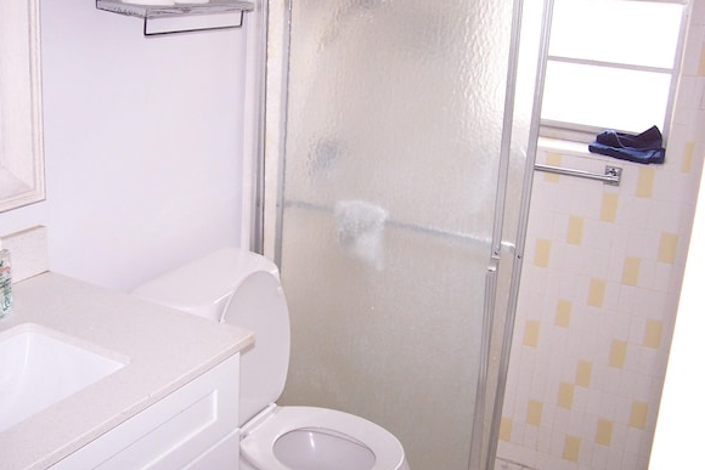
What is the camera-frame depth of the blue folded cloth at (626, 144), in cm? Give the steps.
Opposite edges: (588, 149), (665, 149)
True size across the line of sight ≈ 24.0 cm
Size in the image = 665 − 588 = 77 px
Focal length ≈ 890 px
Depth = focal length × true size ÷ size in the image = 890 × 24.0 ÷ 77 = 277.4 cm
